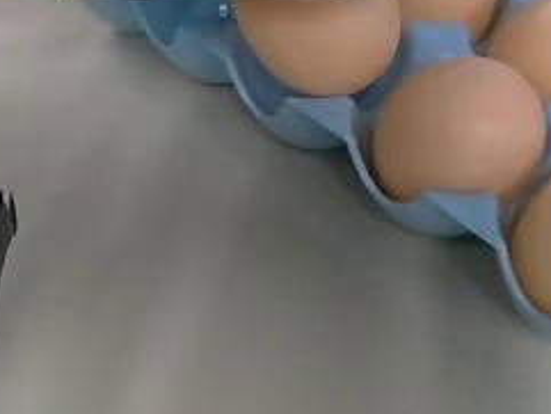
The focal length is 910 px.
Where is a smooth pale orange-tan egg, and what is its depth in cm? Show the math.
Position in the image: (462, 126)
Edge pixels: (372, 132), (546, 124)
Size in pixels = sqrt((546 - 372)^2 + (132 - 124)^2) = 174 px
Physical size ≈ 4.3 cm
Depth = focal length * physical size / size in pixels = 910 * 4.3 / 174 = 22.5 cm
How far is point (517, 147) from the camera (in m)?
0.218
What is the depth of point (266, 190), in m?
0.266
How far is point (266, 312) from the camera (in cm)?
23.0
